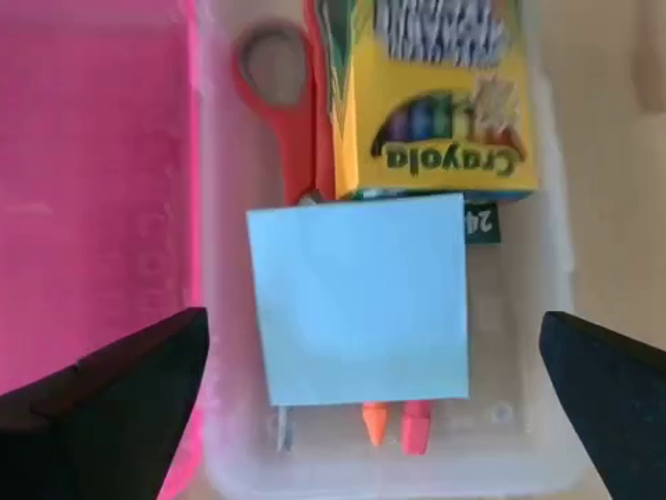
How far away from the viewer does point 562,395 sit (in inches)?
3.85

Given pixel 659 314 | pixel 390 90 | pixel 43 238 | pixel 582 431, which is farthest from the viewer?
pixel 43 238

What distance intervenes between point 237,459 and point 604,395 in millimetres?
137

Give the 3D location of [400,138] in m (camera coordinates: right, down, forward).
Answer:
(0.023, -0.038, 0.153)

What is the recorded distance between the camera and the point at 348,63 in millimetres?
156

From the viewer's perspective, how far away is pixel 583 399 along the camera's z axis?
0.09m

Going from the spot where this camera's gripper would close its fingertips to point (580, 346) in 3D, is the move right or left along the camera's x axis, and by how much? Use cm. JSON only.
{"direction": "right", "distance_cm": 3.8}

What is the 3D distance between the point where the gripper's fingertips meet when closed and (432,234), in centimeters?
5.6

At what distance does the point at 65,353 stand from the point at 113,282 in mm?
37

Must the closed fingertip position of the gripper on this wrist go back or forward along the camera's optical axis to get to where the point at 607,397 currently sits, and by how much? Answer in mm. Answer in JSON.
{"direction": "back", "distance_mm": 26}

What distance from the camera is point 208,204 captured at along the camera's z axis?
6.83 inches

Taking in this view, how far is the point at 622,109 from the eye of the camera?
0.649ft

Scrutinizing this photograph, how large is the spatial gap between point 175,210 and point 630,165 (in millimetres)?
204

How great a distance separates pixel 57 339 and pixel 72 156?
3.36 inches

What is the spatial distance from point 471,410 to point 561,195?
0.331ft

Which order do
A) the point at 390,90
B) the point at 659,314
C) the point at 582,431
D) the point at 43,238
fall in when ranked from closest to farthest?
the point at 582,431 < the point at 390,90 < the point at 659,314 < the point at 43,238

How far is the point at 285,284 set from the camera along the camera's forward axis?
16.1cm

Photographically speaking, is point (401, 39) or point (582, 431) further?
point (401, 39)

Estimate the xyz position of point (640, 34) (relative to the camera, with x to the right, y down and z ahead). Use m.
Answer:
(0.142, -0.099, 0.202)

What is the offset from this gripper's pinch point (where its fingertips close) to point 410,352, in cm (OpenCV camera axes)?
(1.4, 1.6, 4.9)

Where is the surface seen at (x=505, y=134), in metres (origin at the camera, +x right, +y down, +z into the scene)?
(0.063, -0.042, 0.162)

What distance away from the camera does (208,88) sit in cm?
17.9

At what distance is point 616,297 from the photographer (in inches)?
7.32

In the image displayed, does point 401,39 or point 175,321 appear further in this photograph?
point 401,39

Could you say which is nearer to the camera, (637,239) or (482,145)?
(482,145)

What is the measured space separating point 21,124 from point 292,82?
0.13m

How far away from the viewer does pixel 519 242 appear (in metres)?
0.19
